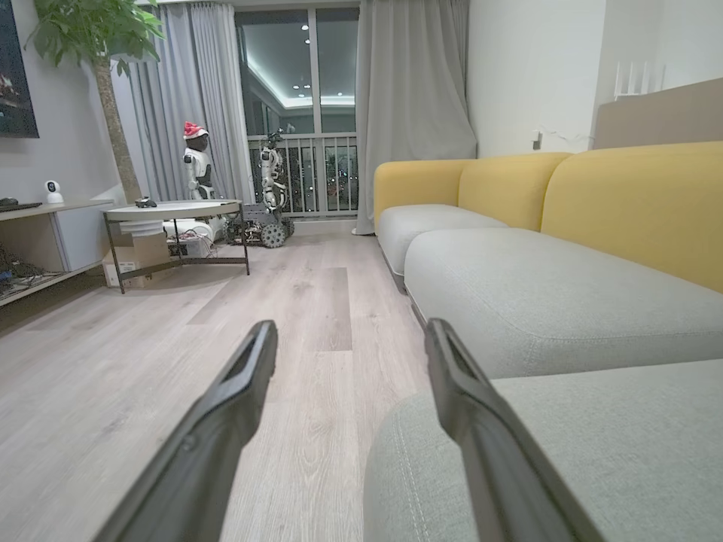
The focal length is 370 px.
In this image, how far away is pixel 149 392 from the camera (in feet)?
3.619

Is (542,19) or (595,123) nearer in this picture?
(595,123)

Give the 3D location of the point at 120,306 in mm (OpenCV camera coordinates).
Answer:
(-1214, 182, 1838)

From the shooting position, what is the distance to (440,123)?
329.9 cm

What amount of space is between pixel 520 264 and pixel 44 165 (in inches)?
102.29

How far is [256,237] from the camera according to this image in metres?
3.184

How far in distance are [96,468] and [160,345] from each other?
643 millimetres

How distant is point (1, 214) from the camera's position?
4.983 feet

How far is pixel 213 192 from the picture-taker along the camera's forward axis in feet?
10.574

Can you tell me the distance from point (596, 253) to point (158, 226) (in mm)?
2260

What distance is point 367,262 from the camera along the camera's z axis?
2.535m

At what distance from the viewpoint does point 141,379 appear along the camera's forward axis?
118.3 cm

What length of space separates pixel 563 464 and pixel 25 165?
8.903 feet

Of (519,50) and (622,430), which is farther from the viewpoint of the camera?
(519,50)

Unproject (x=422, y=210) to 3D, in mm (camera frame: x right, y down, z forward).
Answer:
(363, -357, 2246)

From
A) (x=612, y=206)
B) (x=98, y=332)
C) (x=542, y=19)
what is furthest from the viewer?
(x=542, y=19)

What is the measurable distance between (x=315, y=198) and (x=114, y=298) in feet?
7.333

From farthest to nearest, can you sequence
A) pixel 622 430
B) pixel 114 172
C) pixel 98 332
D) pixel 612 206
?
pixel 114 172, pixel 98 332, pixel 612 206, pixel 622 430

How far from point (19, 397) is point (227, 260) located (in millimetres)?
1359

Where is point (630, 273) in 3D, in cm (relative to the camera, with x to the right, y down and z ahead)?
(64.5, 0.7, 91.7)

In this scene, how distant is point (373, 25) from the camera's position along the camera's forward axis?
10.592 ft

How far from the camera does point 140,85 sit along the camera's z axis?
121.40 inches

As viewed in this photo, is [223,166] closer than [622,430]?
No
